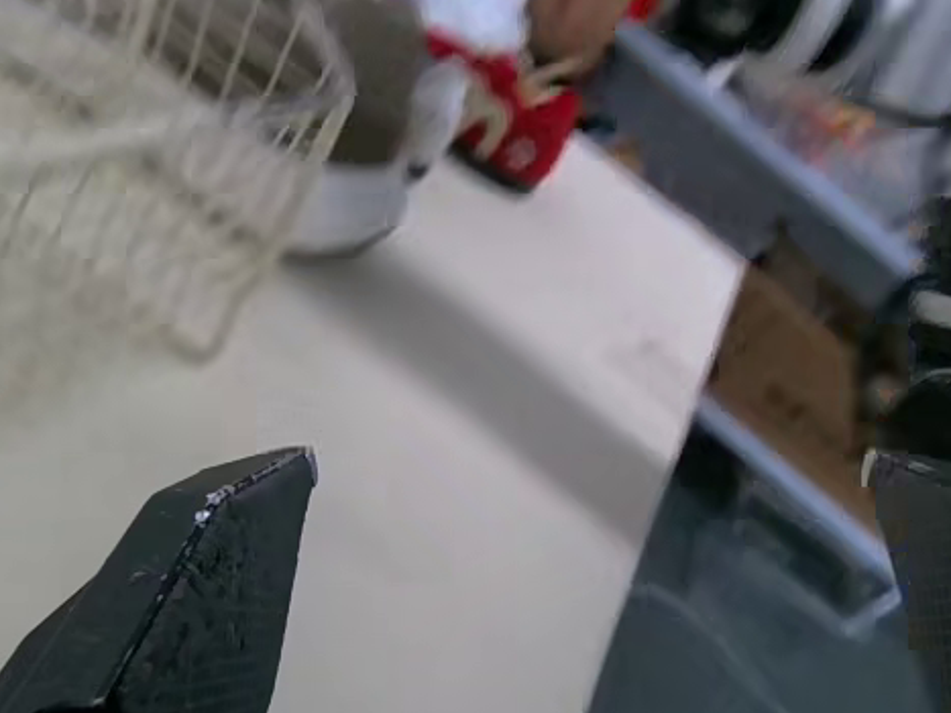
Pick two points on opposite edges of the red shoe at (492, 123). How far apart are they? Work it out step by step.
True size ≈ 7.3 cm
Edge pixels: (482, 173), (508, 56)
Size in pixels = √((508 - 482)² + (173 - 56)²) = 120 px
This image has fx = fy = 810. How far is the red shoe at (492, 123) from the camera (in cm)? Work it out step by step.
Depth = focal length · true size / size in pixels = 810 · 7.3 / 120 = 49.3 cm
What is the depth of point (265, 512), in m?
0.084
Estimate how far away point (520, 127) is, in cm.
50.5
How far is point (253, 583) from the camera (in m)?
0.080
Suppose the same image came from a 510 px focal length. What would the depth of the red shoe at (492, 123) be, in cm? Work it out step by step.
Depth = focal length · true size / size in pixels = 510 · 7.3 / 120 = 31.0 cm
